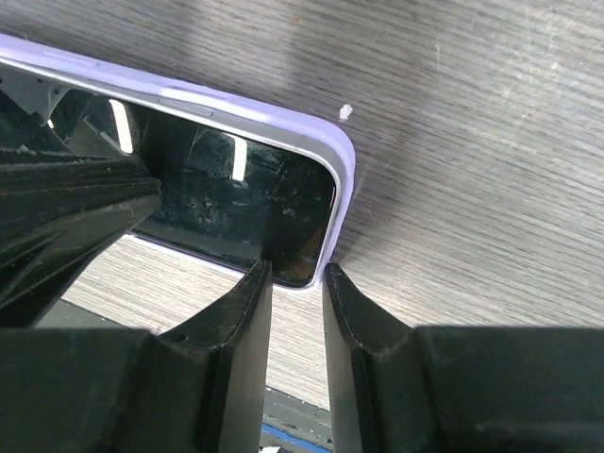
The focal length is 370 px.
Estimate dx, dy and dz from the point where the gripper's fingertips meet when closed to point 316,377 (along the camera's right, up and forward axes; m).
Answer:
(0.010, -0.070, 0.065)

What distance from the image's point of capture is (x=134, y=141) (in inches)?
4.82

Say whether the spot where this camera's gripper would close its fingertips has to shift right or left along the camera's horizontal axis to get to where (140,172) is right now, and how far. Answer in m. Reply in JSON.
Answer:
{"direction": "left", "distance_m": 0.049}

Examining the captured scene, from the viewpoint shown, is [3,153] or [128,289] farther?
[128,289]

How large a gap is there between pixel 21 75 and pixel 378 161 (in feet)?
0.388

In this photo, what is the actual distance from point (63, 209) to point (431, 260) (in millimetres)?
117

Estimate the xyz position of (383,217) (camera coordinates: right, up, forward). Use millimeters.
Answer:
(28, 3, 131)

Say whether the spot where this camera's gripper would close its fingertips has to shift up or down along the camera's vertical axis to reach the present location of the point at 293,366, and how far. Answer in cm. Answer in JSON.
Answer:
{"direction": "down", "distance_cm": 6.3}

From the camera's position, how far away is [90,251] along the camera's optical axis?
11.2 cm

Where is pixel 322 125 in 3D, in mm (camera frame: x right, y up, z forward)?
(6, 30, 111)

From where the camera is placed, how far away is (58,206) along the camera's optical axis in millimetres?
88

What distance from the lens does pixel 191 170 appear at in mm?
124

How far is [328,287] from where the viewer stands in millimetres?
114

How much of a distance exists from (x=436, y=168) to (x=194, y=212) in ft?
0.281

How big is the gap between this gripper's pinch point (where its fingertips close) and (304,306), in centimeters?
3.3

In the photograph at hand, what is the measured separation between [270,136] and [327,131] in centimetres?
1.7

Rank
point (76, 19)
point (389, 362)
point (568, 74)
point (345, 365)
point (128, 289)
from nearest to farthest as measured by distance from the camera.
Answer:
point (389, 362), point (345, 365), point (568, 74), point (76, 19), point (128, 289)

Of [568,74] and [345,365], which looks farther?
[568,74]

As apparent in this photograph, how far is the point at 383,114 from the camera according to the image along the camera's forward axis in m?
0.108

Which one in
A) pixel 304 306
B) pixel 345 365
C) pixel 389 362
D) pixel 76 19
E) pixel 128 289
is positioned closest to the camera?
pixel 389 362

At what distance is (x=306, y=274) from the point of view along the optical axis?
13.9 cm

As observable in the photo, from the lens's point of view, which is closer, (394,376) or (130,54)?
(394,376)

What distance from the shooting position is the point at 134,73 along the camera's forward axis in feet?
0.388

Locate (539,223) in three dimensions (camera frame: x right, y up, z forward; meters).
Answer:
(0.074, 0.001, 0.116)

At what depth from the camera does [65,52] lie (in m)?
0.121
